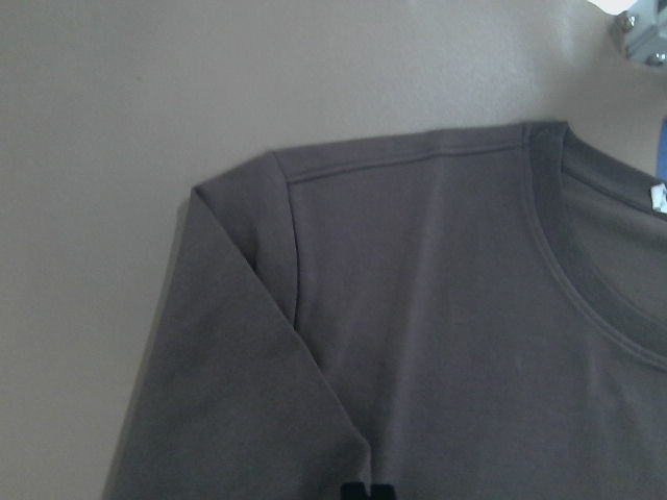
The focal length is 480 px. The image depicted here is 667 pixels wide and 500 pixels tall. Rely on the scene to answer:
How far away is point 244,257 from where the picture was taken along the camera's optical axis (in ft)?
0.71

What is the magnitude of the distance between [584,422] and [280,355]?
0.15 metres

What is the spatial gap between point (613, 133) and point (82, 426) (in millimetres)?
296

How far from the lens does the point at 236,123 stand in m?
0.23

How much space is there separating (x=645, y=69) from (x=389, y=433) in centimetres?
25.0

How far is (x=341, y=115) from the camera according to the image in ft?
0.79

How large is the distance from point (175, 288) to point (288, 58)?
12.5 cm

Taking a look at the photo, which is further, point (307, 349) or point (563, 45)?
point (563, 45)

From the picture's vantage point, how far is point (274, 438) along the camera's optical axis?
19.1 centimetres

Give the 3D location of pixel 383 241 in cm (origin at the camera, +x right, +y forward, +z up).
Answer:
(2.3, 23.0, 0.5)

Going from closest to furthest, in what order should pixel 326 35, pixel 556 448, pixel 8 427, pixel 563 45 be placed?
pixel 8 427 < pixel 556 448 < pixel 326 35 < pixel 563 45

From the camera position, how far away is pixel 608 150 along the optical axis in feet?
0.86

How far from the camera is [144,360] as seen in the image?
0.20 m

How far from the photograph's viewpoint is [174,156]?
0.22 metres

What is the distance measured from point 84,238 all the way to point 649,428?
276mm

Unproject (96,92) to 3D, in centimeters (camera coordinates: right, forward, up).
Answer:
(-10.8, 22.0, 7.3)

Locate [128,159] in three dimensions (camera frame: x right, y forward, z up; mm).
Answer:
(-92, 216, 41)

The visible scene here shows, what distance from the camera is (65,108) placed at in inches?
8.51

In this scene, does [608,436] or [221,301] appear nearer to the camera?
[221,301]

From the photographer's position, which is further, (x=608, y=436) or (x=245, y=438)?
(x=608, y=436)

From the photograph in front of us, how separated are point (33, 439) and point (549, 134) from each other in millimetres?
277

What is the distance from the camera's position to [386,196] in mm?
235

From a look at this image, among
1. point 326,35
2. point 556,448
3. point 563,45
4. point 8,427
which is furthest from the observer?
point 563,45
